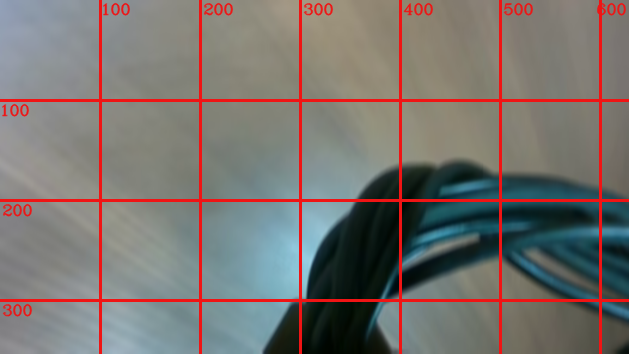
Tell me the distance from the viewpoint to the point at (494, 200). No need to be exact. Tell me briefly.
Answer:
It's 8 centimeters away.
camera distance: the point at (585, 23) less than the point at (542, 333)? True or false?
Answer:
True.
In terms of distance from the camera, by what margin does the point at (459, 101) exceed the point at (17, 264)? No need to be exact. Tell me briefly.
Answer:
Close to 10 centimeters.
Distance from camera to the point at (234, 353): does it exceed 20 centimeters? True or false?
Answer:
True.
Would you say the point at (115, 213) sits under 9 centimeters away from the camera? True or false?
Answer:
False.
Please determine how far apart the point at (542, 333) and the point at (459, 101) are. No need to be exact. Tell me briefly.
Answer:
It's about 38 centimeters.
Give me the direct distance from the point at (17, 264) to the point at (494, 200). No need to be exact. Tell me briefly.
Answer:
About 22 centimeters.
